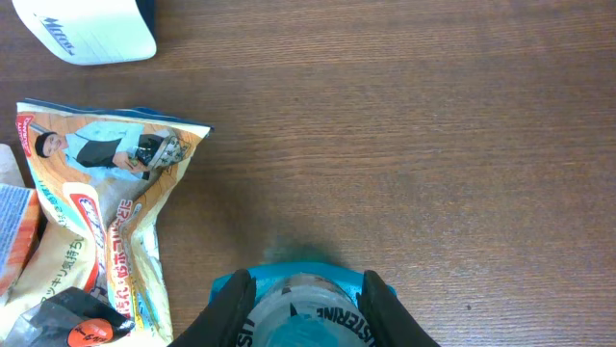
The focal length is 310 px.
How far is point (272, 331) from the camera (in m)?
0.072
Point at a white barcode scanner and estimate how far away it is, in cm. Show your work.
Location: (94, 32)
Edge pixels: (33, 32), (153, 32)
Apparent size = 153 - 33 = 120 px
Real size ≈ 9.1 cm
Distance = focal length * real size / apparent size = 310 * 9.1 / 120 = 23.5 cm
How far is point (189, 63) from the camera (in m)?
0.285
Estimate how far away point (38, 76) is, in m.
0.283
